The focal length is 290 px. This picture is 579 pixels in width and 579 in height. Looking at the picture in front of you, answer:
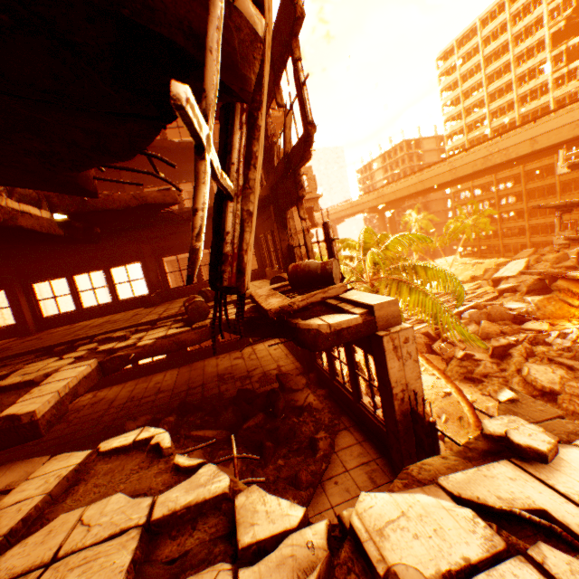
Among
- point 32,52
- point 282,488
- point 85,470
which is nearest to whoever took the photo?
point 32,52

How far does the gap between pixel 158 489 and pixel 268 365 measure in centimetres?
881

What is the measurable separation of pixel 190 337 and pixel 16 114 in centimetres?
530

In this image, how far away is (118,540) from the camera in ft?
5.94

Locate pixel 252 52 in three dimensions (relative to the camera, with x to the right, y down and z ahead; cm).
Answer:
(-15, -97, 119)

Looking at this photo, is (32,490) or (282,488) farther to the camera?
(282,488)

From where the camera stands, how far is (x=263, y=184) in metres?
10.5

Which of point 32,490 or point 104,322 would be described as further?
point 104,322

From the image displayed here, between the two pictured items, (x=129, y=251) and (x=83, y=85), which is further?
(x=129, y=251)

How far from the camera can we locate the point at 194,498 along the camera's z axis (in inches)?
80.5

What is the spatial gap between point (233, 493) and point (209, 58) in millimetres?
2496

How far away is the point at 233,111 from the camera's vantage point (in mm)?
1471

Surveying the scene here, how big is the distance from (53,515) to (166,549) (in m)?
1.44

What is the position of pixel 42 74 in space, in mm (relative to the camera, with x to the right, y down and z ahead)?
(-980, -851, 1146)

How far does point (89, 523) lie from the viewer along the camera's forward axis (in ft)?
6.73

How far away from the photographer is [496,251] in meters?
63.3

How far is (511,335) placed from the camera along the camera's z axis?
22500 mm

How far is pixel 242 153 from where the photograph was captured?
1.50 m

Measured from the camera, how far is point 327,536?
1.53 m

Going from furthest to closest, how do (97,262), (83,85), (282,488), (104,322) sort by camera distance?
1. (97,262)
2. (104,322)
3. (282,488)
4. (83,85)

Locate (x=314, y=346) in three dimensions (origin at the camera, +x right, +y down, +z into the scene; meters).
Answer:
(0.39, 0.89, 4.49)

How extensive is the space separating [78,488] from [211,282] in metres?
2.88

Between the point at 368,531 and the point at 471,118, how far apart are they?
72460 millimetres
